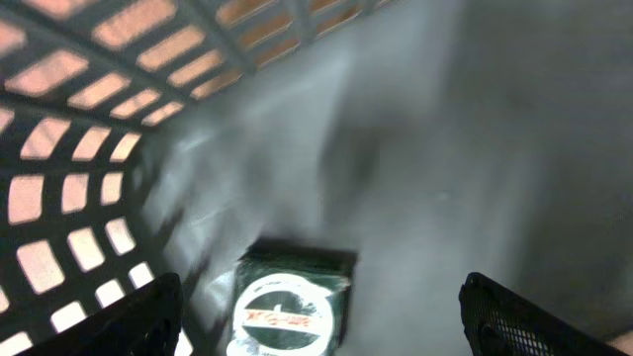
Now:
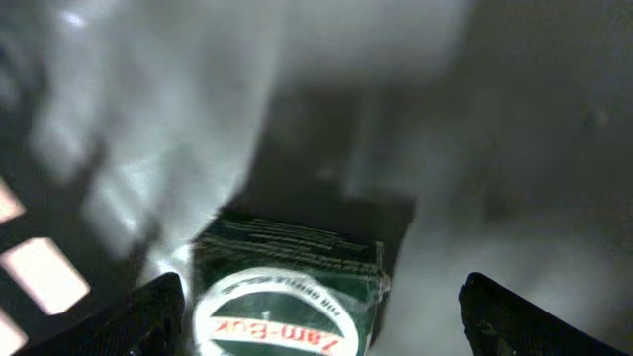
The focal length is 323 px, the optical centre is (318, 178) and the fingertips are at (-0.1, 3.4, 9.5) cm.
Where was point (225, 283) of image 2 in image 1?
[254, 285]
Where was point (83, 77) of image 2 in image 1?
[179, 173]
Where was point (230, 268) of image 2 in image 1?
[259, 276]
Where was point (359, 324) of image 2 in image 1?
[333, 308]
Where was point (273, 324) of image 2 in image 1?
[281, 314]
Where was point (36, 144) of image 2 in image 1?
[145, 211]
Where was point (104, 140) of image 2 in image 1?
[182, 208]
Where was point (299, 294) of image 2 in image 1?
[298, 291]
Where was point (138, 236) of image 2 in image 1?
[194, 267]
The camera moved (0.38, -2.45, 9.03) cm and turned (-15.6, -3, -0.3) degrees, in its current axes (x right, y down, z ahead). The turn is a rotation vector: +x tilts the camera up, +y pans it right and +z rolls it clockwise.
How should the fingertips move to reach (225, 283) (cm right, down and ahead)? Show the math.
In image 1: (254, 285)
Lens distortion: small
Corrected for the turn = (254, 285) rotated by (15.6, 3, 0.3) degrees = (274, 193)
Parallax in y = 193 − 283 = -90 px
Pixels from centre = 193 − 178 = 15 px
Depth = (focal length × move down − pixels from centre × move ahead) ÷ parallax = (323 × (-2.45) − 15 × 9.03) ÷ (-90) = (-791.35 − 135.45) ÷ (-90) = -926.8 ÷ (-90) = 10.3 cm
Right of the camera = (x − centre x) × depth ÷ focal length = (225 − 318) × 10.3 ÷ 323 = -3.0 cm
Down from the camera = (y − centre y) × depth ÷ focal length = (283 − 178) × 10.3 ÷ 323 = 3.3 cm
From the fingertips = (right, down, depth) − fingertips = (-3.0, 3.3, 10.3) − (-0.1, 3.4, 9.5) = (-2.9, -0.1, 0.8) cm
Between the fingers? maybe
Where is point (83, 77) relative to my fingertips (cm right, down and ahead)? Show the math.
In image 1: (179, 173)
Lens distortion: small
Corrected for the turn = (179, 173) rotated by (15.6, 3, 0.3) degrees = (194, 83)
Parallax in x = 194 − 83 = 111 px
Pixels from centre = 194 − 318 = -124 px
Depth = (focal length × move right − pixels from centre × move ahead) ÷ parallax = (323 × 0.38 − (-124) × 9.03) ÷ 111 = (122.74 − (-1119.72)) ÷ 111 = 1242.46 ÷ 111 = 11.2 cm
Right of the camera ≈ -8.3 cm
Down from the camera ≈ -3.6 cm
From the fingertips = (right, down, depth) − fingertips = (-8.3, -3.6, 11.2) − (-0.1, 3.4, 9.5) = (-8.2, -7.0, 1.7) cm
Between the fingers? no
